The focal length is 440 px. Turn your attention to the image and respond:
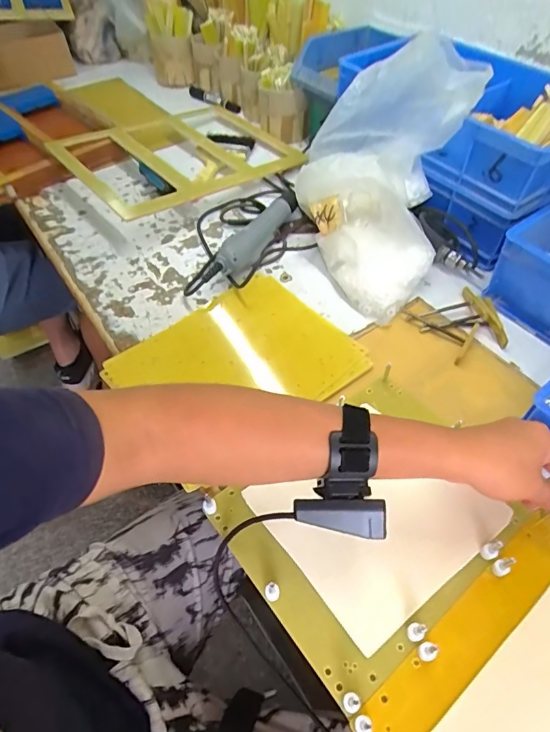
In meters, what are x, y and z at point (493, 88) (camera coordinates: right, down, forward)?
(0.316, -0.402, 0.635)

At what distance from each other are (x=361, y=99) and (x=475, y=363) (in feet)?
1.171

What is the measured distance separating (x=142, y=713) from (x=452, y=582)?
0.296 metres

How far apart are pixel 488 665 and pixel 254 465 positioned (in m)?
0.231

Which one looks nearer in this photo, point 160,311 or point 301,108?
point 160,311

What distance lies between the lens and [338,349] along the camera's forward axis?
51.8 centimetres

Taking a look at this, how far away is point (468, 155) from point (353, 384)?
1.069 feet

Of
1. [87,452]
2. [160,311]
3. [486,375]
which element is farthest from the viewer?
[160,311]

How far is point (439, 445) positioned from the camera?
0.323 metres

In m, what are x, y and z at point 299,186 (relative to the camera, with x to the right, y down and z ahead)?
(0.034, -0.246, 0.598)

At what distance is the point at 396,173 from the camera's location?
537mm

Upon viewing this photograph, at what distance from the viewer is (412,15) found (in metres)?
0.710

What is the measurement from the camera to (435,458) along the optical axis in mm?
324

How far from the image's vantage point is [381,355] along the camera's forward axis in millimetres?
515

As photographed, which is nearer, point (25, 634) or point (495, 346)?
point (25, 634)

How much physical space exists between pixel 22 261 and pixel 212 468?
67.3 centimetres

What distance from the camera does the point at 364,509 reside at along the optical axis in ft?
1.080

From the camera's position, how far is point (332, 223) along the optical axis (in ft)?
1.844

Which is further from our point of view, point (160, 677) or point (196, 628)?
point (196, 628)

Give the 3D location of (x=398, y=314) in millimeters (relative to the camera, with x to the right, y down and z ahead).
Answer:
(157, -65, 554)

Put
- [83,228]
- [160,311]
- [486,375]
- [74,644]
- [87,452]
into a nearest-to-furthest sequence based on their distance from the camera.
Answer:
1. [87,452]
2. [74,644]
3. [486,375]
4. [160,311]
5. [83,228]

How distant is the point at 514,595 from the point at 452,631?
63 millimetres

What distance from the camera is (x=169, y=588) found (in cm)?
48.8
